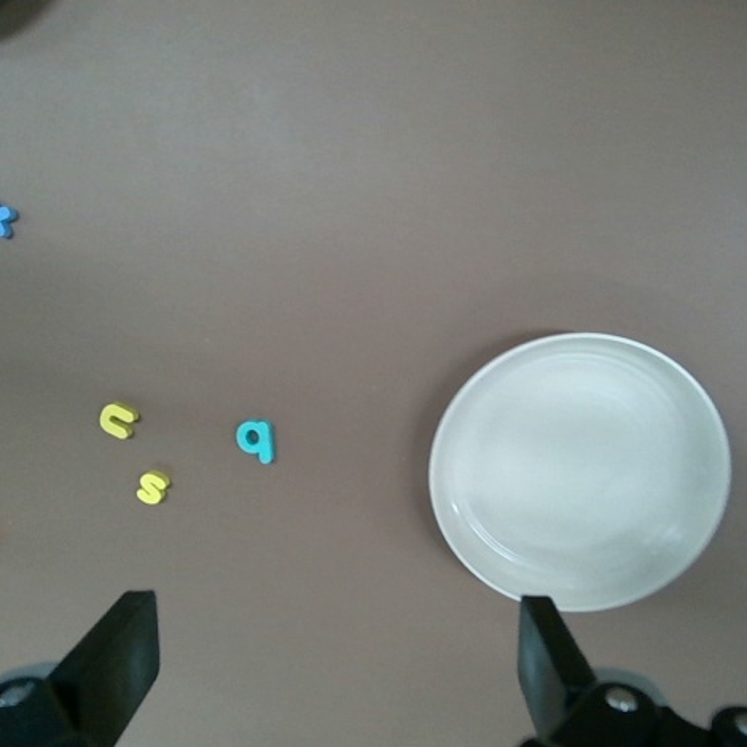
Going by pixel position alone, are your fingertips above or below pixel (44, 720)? The fingertips appear above pixel (44, 720) in the image.
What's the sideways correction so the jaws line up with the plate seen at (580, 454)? Probably 5.9 in to the right.
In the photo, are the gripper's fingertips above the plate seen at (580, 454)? No.
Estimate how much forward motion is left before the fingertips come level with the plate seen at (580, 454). Approximately 10.5 in.
